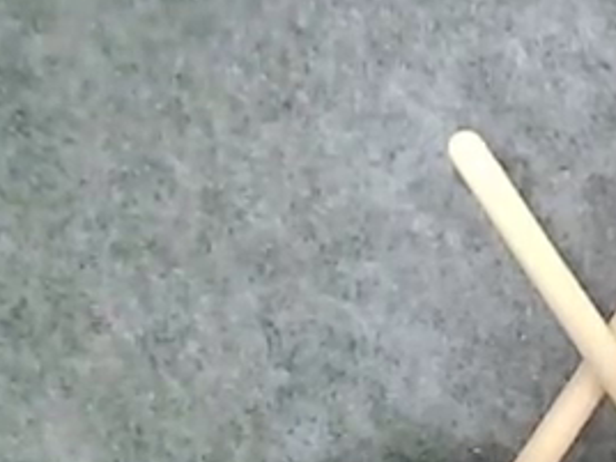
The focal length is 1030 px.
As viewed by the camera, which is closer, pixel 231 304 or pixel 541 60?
pixel 231 304

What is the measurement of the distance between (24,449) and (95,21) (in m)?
0.07

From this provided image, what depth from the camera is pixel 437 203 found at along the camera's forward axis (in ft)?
0.56

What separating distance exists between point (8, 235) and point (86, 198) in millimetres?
12

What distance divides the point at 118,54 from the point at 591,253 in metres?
0.08

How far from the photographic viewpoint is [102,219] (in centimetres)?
16.1

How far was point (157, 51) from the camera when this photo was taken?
171 mm

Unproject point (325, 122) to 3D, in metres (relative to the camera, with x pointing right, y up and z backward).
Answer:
(0.003, 0.017, -0.171)

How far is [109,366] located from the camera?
15.4 centimetres

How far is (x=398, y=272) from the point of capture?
0.17 m

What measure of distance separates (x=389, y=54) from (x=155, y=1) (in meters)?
0.04

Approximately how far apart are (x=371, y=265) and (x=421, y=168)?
19 millimetres

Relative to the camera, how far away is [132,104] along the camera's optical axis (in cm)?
16.8

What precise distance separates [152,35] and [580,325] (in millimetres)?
81

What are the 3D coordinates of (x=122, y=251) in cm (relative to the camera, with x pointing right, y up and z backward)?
(-2.7, -0.3, -16.0)

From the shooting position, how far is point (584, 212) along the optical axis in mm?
172

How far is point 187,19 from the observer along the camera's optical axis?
6.84 inches

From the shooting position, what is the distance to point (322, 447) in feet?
0.50

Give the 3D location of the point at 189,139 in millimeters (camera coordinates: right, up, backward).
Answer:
(-18, 14, -167)
